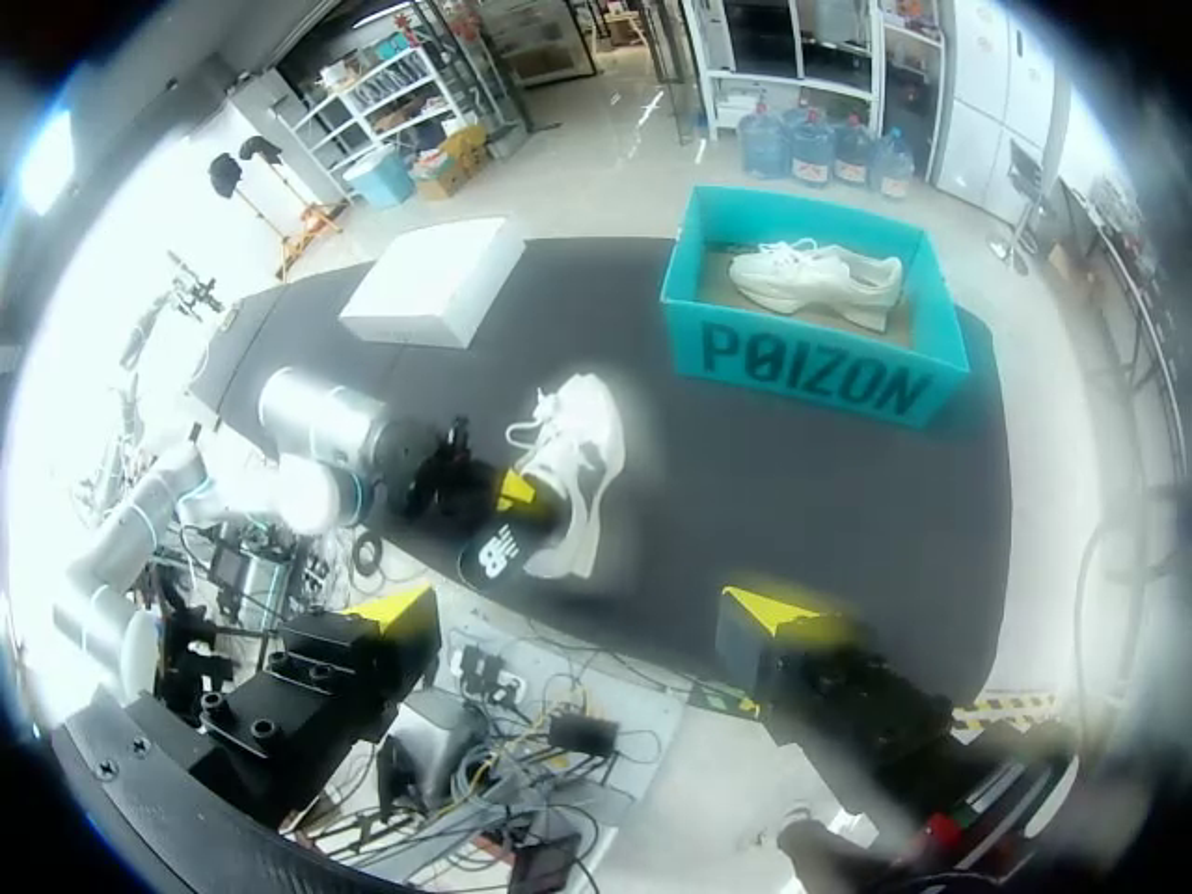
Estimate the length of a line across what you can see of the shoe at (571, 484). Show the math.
Real span ≈ 25.4 cm
Edges: (558, 389), (585, 575)
Apparent span = sqrt((585 - 558)^2 + (575 - 389)^2) = 188 px
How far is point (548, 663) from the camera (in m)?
1.07
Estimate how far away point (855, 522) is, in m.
0.42
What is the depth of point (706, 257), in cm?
61.8
